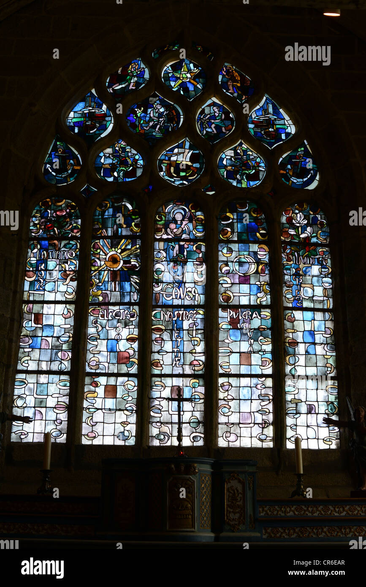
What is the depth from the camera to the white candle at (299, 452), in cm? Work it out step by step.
Edges: (297, 435), (299, 474)
True size across the line of sight: about 33.6 cm
Apparent size = sqrt((299 - 297)^2 + (474 - 435)^2) = 39 px
Focal length: about 750 px
Distance from the camera = focal length * true size / apparent size = 750 * 33.6 / 39 = 646.2 cm
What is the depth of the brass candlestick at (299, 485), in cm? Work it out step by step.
Edges: (298, 473), (298, 498)
True size across the line of sight: about 21.2 cm
Apparent size = 498 - 473 = 25 px
Distance from the camera = focal length * true size / apparent size = 750 * 21.2 / 25 = 636.0 cm
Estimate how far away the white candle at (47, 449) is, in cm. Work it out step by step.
Edges: (48, 431), (46, 470)
True size across the line of sight: about 32.9 cm
Apparent size = sqrt((48 - 46)^2 + (470 - 431)^2) = 39 px
Distance from the camera = focal length * true size / apparent size = 750 * 32.9 / 39 = 632.7 cm
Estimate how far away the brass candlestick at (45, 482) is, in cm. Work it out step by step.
Edges: (47, 469), (44, 495)
True size across the line of sight: about 22.2 cm
Apparent size = sqrt((47 - 44)^2 + (495 - 469)^2) = 26 px
Distance from the camera = focal length * true size / apparent size = 750 * 22.2 / 26 = 640.4 cm
